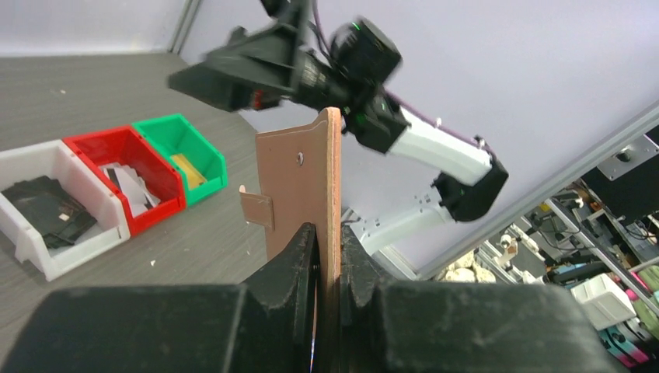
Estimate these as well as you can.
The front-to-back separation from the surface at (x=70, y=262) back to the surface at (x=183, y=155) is 28.7 centimetres.
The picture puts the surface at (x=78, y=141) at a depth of 54.3 centimetres.
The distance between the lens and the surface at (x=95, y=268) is 50.3 centimetres.
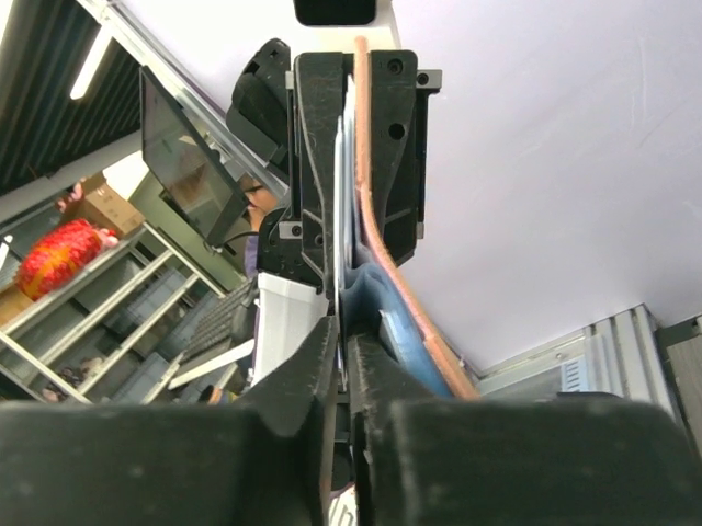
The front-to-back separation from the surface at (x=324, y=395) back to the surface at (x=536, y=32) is 44.7 centimetres.
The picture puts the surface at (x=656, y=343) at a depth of 61.7 centimetres.
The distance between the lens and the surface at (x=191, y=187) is 71.2 centimetres.
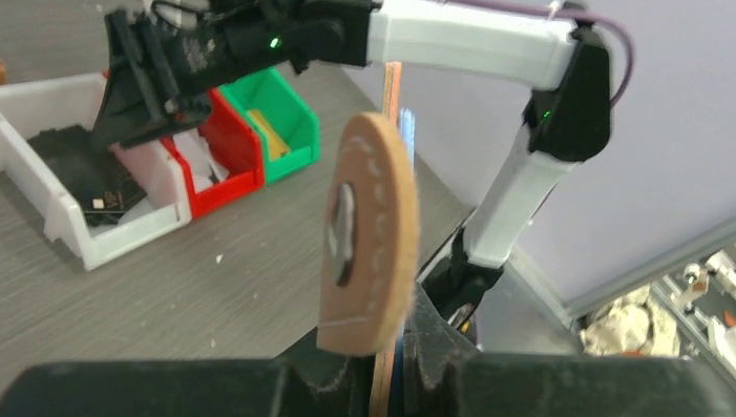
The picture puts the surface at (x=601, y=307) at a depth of 88.8 centimetres.
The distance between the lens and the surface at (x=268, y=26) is 40.4 centimetres.
